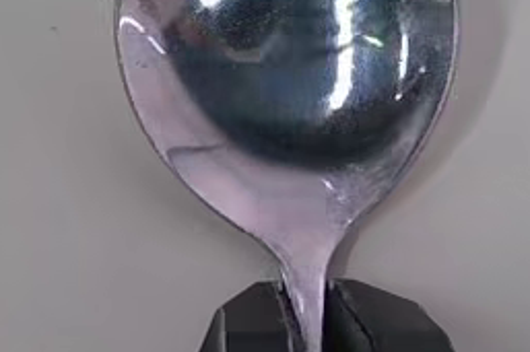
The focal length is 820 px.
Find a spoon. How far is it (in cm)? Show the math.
Position in the image: (287, 29)
Edges: (117, 40), (414, 157)
Apparent span = sqrt((414 - 117)^2 + (157 - 40)^2) = 319 px
Actual span: about 4.0 cm
Distance from the camera = focal length * actual span / apparent span = 820 * 4.0 / 319 = 10.3 cm
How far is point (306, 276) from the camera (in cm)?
9.6
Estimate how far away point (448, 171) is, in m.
0.107
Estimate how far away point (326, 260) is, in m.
0.097
